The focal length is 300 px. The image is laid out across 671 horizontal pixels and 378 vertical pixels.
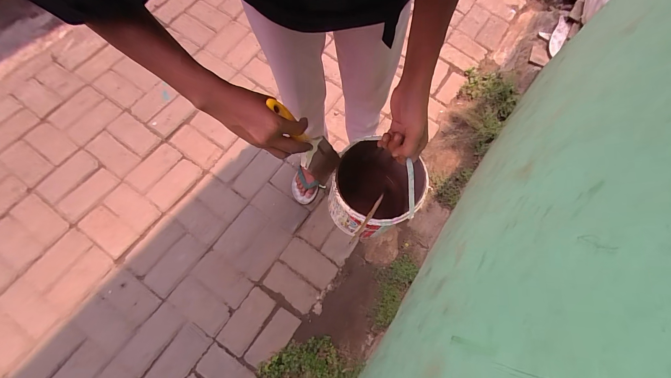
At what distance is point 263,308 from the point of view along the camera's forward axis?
3.389ft

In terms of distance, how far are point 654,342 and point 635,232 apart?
141 mm

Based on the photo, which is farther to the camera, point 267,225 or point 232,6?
point 232,6

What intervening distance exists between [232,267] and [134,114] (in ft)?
2.671

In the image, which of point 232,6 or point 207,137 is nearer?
point 207,137

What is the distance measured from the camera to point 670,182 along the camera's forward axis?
341 millimetres

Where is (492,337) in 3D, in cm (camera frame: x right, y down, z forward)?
(24.0, 22.6, 45.5)

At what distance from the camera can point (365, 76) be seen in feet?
2.485

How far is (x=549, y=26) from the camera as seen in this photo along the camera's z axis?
1.555m

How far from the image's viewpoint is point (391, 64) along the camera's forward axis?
2.458 ft

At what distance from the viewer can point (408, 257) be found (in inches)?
43.33

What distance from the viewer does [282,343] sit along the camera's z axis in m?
0.995

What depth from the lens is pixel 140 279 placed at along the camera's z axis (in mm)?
1032

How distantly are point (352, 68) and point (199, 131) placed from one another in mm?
802

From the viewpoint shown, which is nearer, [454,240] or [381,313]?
[454,240]

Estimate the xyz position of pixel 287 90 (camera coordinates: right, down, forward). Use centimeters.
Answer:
(-11.3, -23.3, 70.5)

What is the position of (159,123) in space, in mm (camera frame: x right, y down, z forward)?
(-750, -277, 1271)

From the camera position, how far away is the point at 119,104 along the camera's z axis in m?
1.309

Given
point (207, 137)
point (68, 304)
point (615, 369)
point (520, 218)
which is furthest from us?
point (207, 137)

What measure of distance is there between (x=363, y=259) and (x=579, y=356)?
32.65 inches

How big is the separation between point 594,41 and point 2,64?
93.72 inches

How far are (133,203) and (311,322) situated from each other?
0.802 m

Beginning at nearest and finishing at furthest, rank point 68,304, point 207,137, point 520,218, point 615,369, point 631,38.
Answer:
1. point 615,369
2. point 520,218
3. point 631,38
4. point 68,304
5. point 207,137
